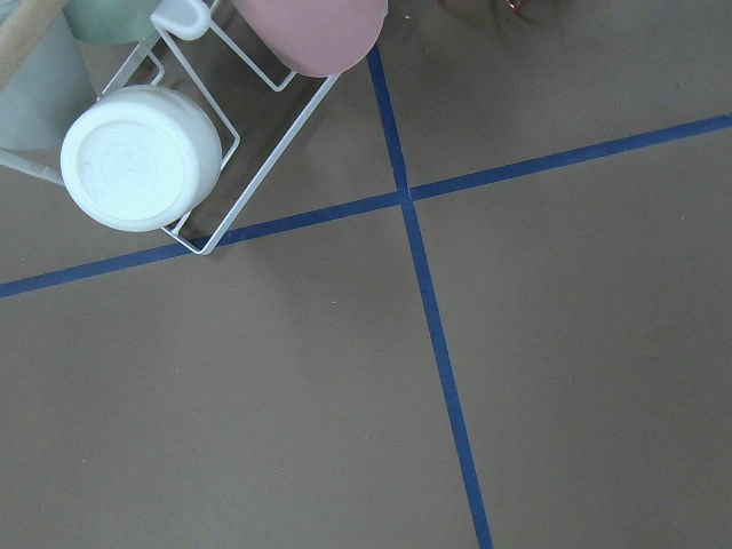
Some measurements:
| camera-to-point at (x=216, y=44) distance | 0.39 m |
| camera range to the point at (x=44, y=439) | 0.40 m |
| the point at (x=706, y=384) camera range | 0.37 m |
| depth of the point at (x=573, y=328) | 0.38 m |
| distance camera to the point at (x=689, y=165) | 0.37 m |
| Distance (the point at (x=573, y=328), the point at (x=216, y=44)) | 0.33 m |
